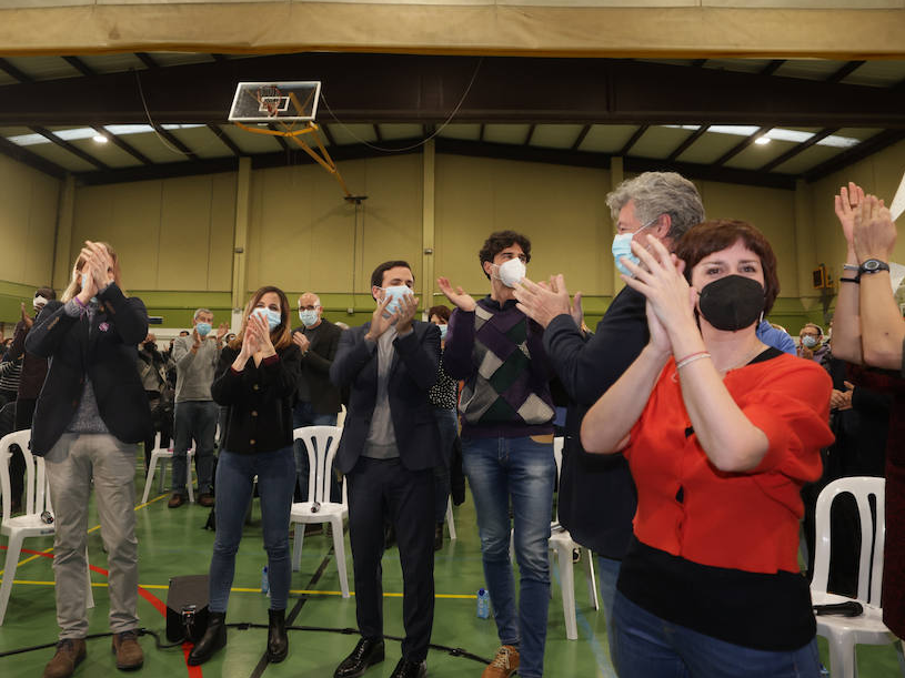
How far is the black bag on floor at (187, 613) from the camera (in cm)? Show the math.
Endpoints: (187, 574), (187, 641)
Physical span ≈ 32.6 cm
Span in the image = 641 - 574 = 67 px
Focal length ≈ 640 px
Distance from the camera = focal length * physical span / span in the image = 640 * 32.6 / 67 = 311.4 cm
